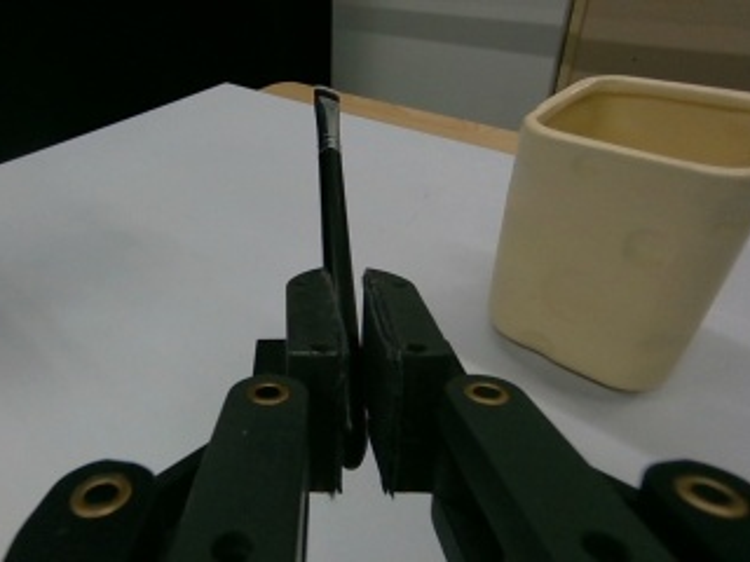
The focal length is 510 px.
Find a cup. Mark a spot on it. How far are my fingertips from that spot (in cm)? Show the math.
Where the fingertips would meet: pixel (341, 310), depth ≈ 11.2 cm
Cup: pixel (655, 158), depth ≈ 16.4 cm
Ahead = object depth − fingertip depth = 16.4 − 11.2 = 5.2 cm
Right of the fingertips ≈ 10.6 cm
Down from the fingertips ≈ -4.6 cm
Straight-line distance = √(ahead² + right² + down²) = √(5.2² + 10.6² + (-4.6)²) = 12.7 cm
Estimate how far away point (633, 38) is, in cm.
119.3
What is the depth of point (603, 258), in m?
0.190
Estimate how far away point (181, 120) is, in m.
0.546
